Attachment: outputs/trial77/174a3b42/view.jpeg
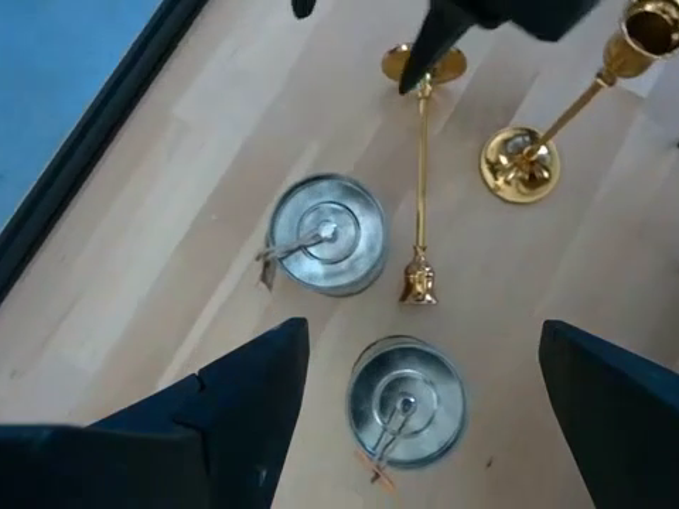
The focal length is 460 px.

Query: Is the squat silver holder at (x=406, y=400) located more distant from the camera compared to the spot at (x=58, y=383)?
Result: no
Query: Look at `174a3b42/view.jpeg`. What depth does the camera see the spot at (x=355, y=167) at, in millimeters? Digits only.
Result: 389
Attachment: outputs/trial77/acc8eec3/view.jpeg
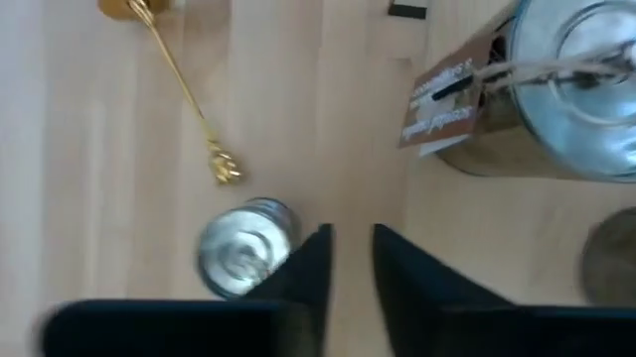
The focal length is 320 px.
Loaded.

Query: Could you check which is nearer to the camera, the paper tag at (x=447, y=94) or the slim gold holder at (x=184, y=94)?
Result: paper tag
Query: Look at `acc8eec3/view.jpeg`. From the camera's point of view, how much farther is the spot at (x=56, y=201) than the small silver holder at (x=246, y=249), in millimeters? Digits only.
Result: 82
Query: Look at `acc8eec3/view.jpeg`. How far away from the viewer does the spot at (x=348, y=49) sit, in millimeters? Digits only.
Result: 329
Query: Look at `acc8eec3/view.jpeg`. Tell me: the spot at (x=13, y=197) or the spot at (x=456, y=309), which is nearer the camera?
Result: spot at (x=456, y=309)
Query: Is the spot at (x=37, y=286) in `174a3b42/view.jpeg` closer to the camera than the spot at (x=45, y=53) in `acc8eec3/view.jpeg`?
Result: no
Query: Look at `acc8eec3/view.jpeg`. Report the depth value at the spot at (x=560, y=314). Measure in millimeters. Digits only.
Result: 35
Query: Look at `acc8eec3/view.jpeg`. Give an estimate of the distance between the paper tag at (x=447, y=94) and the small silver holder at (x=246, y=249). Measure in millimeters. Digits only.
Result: 185
